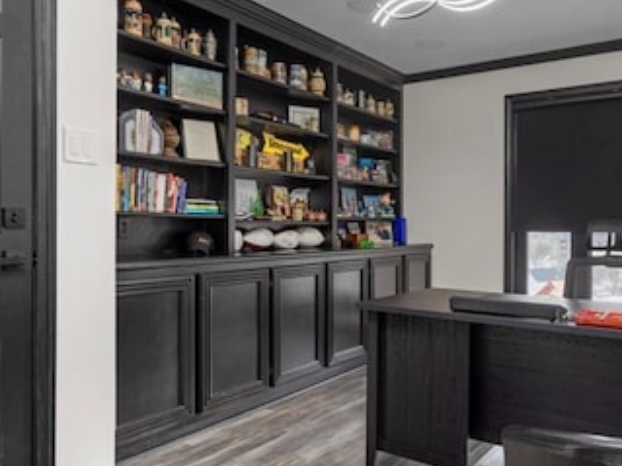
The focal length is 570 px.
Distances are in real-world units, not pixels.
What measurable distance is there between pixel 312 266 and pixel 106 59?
81.4 inches

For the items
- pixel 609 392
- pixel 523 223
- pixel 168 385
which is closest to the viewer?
pixel 609 392

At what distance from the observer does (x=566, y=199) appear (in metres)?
4.66

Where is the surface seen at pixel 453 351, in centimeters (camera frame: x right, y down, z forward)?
(60, 50, 236)

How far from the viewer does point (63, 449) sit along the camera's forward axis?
2.29m

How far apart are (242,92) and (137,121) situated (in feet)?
3.89

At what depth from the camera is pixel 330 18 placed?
4037 mm

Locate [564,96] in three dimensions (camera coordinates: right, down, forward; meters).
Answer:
(2.10, -1.12, 4.62)

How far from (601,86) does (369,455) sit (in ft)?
11.6

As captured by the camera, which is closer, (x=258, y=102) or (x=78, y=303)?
(x=78, y=303)

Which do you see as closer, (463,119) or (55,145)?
(55,145)

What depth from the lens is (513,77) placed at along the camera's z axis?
4.89 meters

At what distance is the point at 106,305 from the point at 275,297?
1435 mm

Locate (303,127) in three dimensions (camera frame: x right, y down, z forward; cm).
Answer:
(-5, -79, 430)

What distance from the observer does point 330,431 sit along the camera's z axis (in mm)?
3218

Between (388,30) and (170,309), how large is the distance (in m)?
2.63

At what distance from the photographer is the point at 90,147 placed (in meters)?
2.39

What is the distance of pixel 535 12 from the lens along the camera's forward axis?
3.80 meters

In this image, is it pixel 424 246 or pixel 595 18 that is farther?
pixel 424 246

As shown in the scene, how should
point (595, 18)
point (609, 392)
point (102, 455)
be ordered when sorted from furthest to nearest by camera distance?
point (595, 18), point (102, 455), point (609, 392)

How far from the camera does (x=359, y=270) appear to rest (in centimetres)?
451

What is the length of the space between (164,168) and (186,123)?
319 millimetres
